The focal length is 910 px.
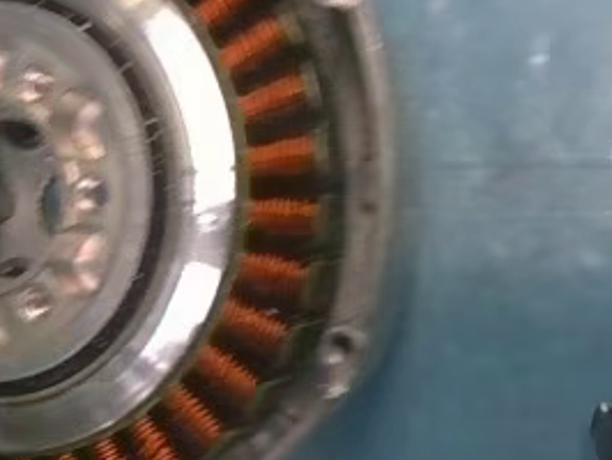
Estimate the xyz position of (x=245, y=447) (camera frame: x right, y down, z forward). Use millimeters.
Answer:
(-6, 24, 96)

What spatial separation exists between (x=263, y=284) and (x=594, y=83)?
0.155ft

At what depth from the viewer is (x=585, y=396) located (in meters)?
0.112

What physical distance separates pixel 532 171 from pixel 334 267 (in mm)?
33

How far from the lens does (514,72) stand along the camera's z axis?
116mm

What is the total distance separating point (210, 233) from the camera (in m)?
0.096

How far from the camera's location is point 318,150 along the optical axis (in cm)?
9.5

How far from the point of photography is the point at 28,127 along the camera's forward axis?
0.399 ft

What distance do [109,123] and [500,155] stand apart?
48mm

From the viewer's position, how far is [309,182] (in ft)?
0.312

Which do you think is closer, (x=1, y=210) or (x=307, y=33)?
(x=307, y=33)

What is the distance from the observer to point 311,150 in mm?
95

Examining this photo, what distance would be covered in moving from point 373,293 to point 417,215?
2.9cm

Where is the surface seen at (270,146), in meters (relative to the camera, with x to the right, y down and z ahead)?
(-0.004, -0.008, 0.096)

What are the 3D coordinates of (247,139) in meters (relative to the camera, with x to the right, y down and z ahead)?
(-0.006, -0.009, 0.097)

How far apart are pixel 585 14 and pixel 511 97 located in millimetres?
12

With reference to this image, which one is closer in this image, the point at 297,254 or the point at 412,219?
the point at 297,254

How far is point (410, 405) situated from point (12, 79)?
0.063 metres

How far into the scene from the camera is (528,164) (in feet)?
0.376

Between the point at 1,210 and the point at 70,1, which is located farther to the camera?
the point at 1,210

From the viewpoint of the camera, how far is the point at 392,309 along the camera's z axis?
0.117 m
